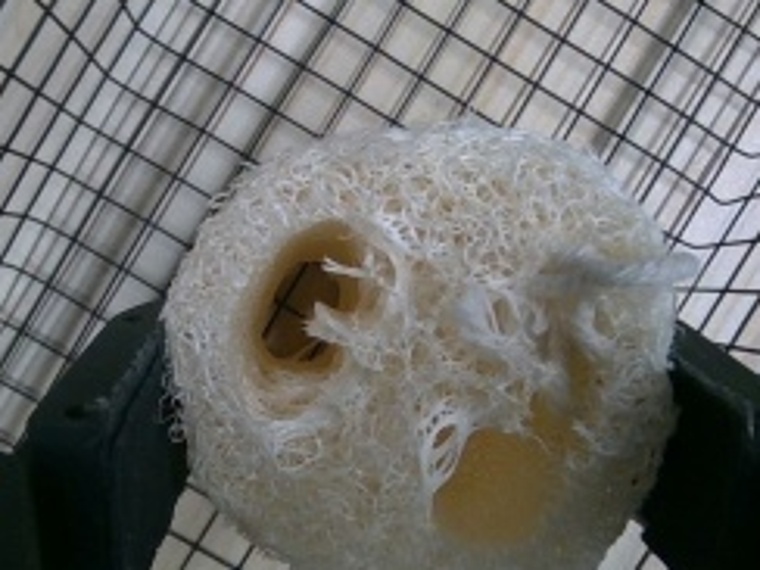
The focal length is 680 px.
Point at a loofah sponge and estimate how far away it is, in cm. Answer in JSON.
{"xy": [418, 306], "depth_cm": 7.5}
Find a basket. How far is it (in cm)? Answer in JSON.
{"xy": [618, 45], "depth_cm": 16.9}
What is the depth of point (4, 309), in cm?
16.6
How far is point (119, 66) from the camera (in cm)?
16.4
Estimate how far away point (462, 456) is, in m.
0.080
